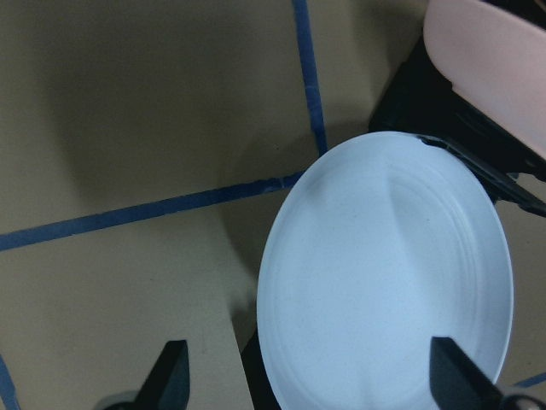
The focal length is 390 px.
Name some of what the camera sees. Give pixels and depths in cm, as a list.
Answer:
- blue plate (384,283): 27.3 cm

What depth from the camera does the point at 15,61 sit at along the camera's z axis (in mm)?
212

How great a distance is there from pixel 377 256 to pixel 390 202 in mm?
38

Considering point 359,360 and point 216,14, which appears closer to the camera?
point 216,14

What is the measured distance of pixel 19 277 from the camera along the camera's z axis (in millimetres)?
236

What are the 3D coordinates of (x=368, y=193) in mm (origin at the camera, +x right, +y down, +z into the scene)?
(59, -7, 255)

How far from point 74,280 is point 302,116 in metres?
0.177

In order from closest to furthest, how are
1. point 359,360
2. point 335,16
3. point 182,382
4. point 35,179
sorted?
point 182,382, point 35,179, point 335,16, point 359,360

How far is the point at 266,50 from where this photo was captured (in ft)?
0.800

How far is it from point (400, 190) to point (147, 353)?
0.202 m

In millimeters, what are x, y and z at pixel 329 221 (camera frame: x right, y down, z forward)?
(34, 11, 252)

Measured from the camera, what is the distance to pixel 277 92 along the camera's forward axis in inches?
9.88

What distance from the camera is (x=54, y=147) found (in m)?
0.226

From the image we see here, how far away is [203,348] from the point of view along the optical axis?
0.904ft

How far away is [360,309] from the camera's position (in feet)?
0.885

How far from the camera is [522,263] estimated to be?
33.4 cm

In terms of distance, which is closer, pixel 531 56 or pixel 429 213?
pixel 531 56

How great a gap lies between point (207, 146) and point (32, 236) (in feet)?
0.381
